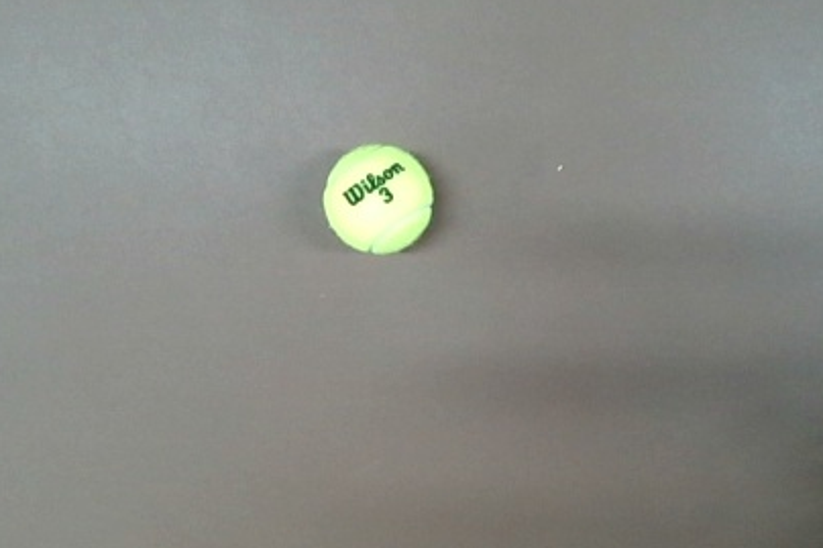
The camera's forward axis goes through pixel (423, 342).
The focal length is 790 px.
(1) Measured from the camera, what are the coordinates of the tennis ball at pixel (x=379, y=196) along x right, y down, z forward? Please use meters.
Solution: -0.027, -0.088, 0.477
